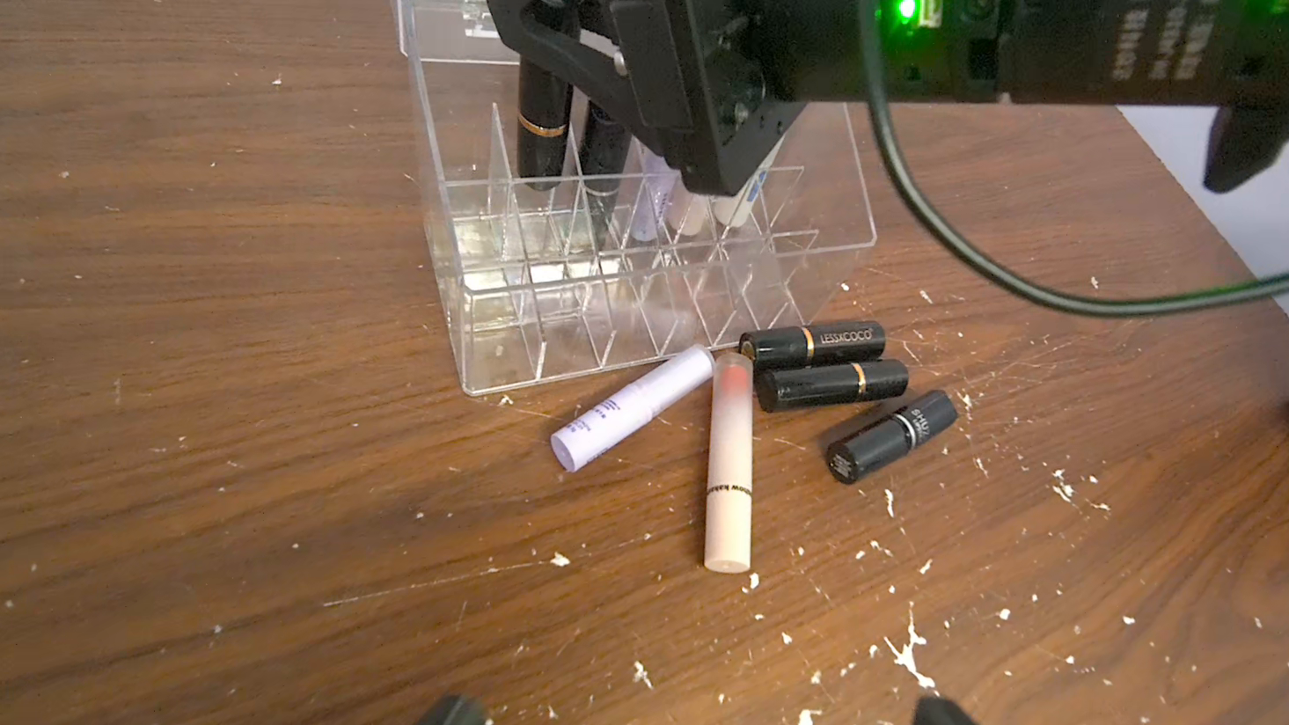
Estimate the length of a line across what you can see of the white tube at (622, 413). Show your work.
Physical span ≈ 8.3 cm
Edges: (556, 457), (710, 355)
Span in pixels = √((710 − 556)² + (457 − 355)²) = 185 px
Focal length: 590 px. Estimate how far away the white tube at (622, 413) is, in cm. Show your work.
Depth = focal length × physical span ÷ span in pixels = 590 × 8.3 ÷ 185 = 26.5 cm
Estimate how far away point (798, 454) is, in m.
0.287
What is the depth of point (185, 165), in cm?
25.9
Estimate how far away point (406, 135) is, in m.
0.303
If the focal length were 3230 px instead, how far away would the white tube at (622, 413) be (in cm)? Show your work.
Depth = focal length × physical span ÷ span in pixels = 3230 × 8.3 ÷ 185 = 144.9 cm
